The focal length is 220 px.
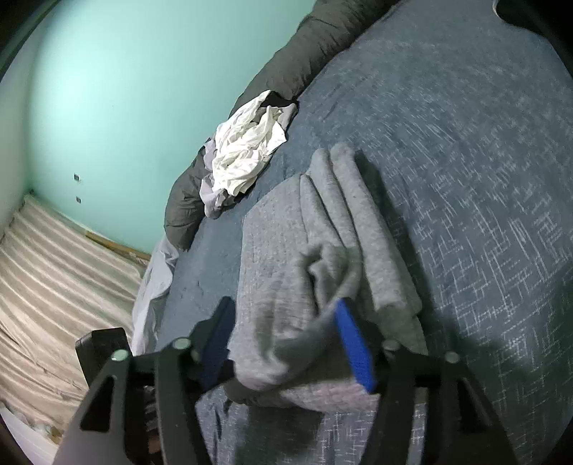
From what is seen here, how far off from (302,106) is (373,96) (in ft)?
1.166

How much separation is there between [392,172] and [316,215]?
97 mm

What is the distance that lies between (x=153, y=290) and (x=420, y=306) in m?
1.393

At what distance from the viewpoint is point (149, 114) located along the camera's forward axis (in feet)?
2.916

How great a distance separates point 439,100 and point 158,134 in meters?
1.315

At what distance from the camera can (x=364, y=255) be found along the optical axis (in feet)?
0.530

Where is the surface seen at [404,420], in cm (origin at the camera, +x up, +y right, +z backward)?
(-5.0, 3.4, -4.2)

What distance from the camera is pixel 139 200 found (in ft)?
4.319

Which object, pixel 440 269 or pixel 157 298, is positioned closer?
pixel 440 269

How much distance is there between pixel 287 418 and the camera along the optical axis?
0.181 m

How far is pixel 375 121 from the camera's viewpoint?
0.259 m

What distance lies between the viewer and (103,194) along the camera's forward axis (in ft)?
4.002

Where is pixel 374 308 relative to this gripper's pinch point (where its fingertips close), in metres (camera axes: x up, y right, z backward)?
(-0.004, 0.058, -0.008)

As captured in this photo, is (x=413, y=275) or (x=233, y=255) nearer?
(x=413, y=275)

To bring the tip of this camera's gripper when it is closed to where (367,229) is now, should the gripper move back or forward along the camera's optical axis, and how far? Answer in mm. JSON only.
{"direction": "forward", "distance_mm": 36}

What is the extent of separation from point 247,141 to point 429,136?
0.555 m

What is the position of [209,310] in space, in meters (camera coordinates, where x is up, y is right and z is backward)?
(-0.154, -0.187, -0.510)

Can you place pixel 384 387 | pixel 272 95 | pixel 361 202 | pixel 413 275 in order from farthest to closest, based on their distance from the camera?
1. pixel 272 95
2. pixel 361 202
3. pixel 413 275
4. pixel 384 387

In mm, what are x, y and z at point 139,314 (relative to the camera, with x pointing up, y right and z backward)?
(-415, -913, -1119)

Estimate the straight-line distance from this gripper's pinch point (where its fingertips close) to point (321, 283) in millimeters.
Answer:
37

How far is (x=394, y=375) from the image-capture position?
6.1cm

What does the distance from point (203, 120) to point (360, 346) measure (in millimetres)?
1232

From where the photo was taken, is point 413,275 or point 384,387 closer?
point 384,387

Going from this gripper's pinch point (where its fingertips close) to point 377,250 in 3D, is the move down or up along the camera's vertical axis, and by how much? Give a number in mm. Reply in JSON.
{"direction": "up", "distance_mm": 35}

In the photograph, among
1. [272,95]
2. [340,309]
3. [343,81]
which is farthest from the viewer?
[272,95]

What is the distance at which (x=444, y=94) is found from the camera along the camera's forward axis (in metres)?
0.160

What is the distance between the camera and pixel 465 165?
0.437 ft
